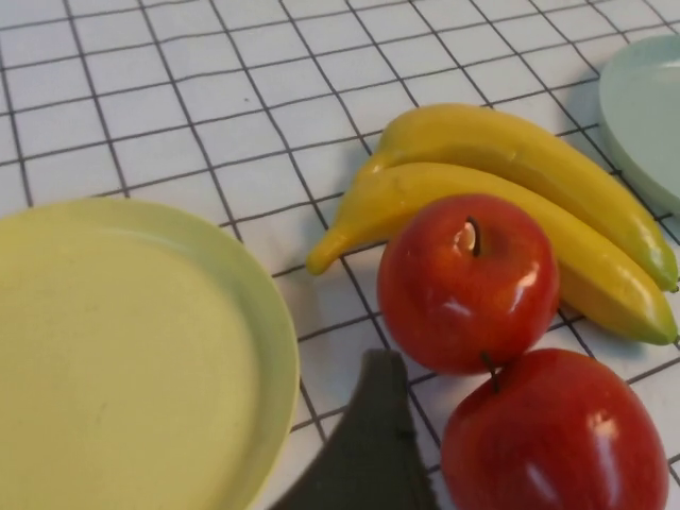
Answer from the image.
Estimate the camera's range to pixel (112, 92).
41.4cm
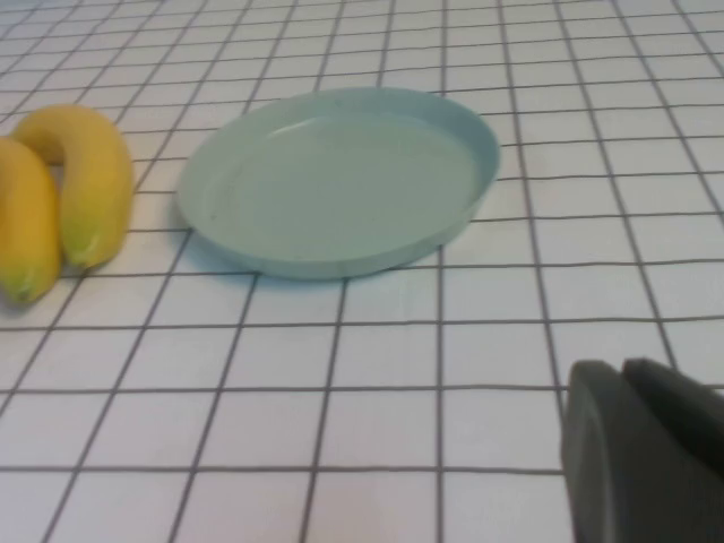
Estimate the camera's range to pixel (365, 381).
30.1cm
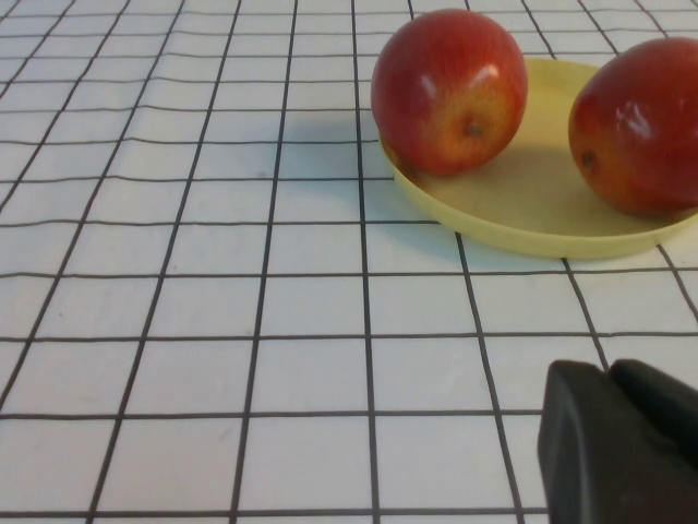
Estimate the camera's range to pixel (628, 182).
30.4cm
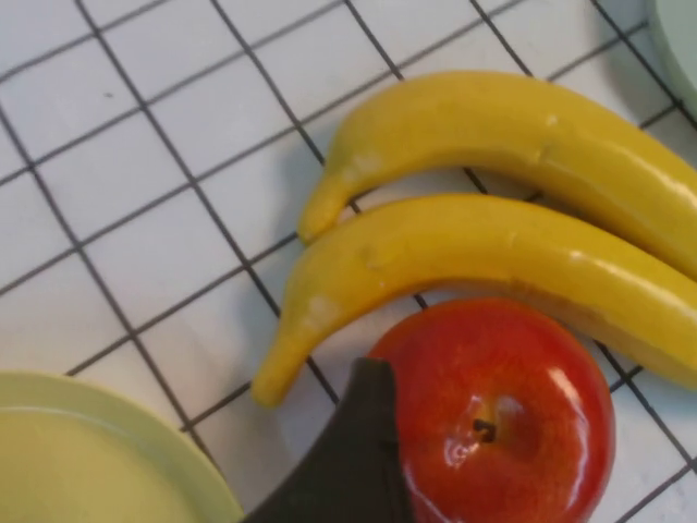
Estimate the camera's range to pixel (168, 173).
26.8cm
